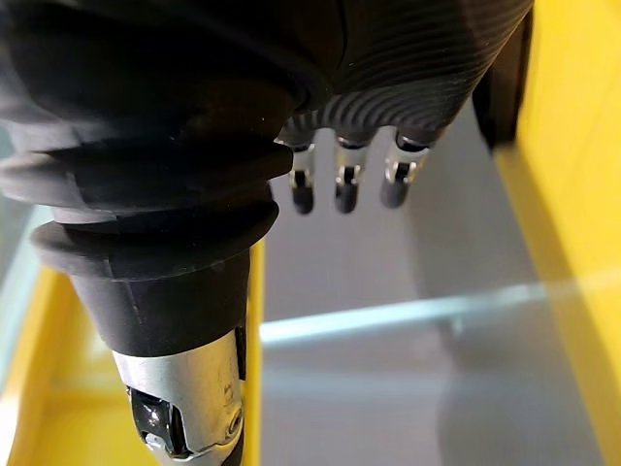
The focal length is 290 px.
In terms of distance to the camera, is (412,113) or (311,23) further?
(412,113)

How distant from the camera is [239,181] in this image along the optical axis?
0.202ft

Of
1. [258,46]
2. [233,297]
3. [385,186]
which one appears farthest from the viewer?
[385,186]

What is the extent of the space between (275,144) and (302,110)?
0.014m

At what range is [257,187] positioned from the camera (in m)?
0.071

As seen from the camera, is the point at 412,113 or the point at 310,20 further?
the point at 412,113

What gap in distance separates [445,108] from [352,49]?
45 millimetres

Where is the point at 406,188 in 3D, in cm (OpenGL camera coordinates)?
(6.2, 3.5, -17.6)

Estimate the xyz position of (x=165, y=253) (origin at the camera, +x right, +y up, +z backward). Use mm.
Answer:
(-28, -2, -60)

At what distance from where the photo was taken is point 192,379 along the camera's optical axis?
7.9cm

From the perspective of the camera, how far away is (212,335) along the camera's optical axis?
0.078 meters

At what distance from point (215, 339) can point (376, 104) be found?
0.281 ft

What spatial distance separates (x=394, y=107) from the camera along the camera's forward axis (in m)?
0.095

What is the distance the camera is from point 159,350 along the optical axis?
0.074m

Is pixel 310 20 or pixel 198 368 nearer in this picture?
pixel 310 20

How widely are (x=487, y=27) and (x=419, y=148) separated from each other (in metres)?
0.068

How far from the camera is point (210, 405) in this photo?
0.085m

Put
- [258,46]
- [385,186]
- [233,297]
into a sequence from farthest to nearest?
[385,186], [233,297], [258,46]

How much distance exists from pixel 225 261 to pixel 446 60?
3.08 inches

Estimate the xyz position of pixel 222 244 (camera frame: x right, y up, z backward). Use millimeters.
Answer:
(-18, 0, -65)

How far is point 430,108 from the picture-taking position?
95mm

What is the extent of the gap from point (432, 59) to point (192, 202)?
2.83 inches

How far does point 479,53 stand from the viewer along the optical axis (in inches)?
2.97
